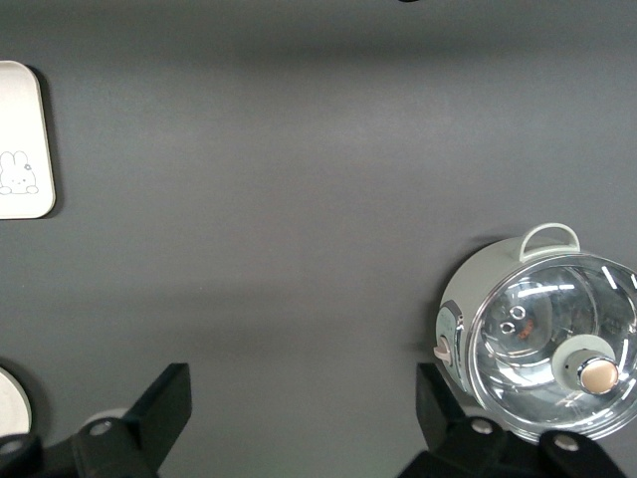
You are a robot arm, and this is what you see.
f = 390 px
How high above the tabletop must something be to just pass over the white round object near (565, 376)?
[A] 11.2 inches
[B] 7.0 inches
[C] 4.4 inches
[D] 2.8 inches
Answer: [B]
